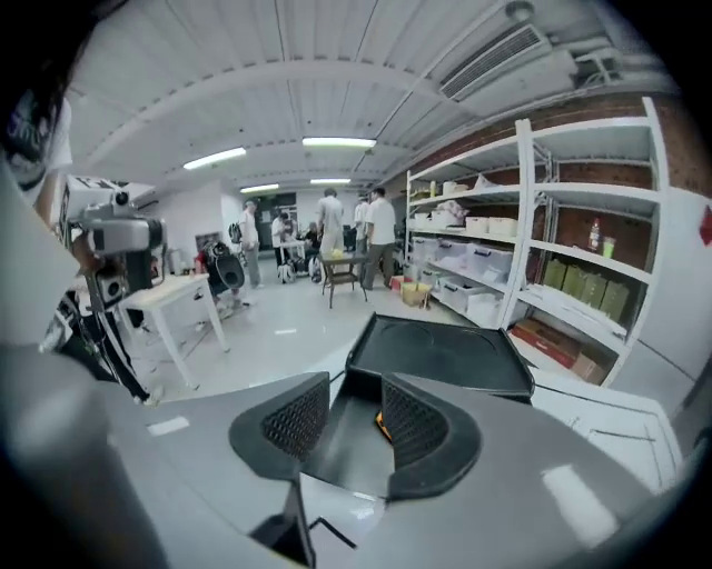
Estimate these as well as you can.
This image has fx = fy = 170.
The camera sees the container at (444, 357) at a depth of 22cm.
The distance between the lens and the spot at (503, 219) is 112cm.
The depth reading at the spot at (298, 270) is 358cm.
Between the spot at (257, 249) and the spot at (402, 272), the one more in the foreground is the spot at (257, 249).
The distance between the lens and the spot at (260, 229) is 540cm.
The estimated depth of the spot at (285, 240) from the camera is 380cm.
